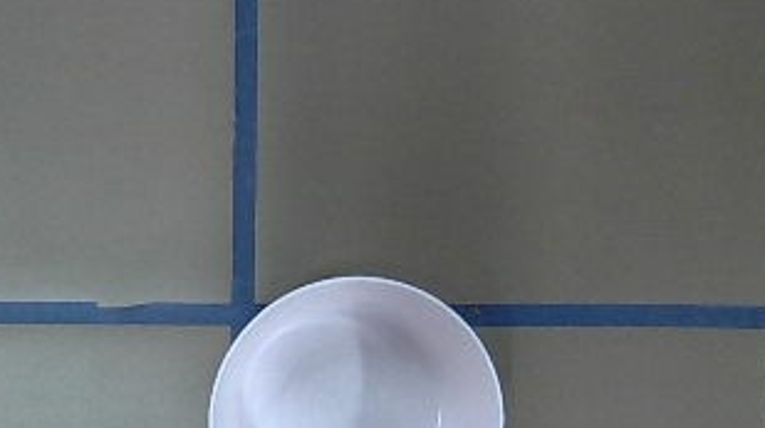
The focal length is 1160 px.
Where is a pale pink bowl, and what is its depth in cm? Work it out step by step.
Position in the image: (357, 424)
Opposite edges: (209, 424), (506, 424)
Size in the image = 506 - 209 = 297 px
True size ≈ 12.1 cm
Depth = focal length * true size / size in the image = 1160 * 12.1 / 297 = 47.3 cm
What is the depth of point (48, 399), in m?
0.513
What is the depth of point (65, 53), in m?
0.493
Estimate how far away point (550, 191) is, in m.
0.501
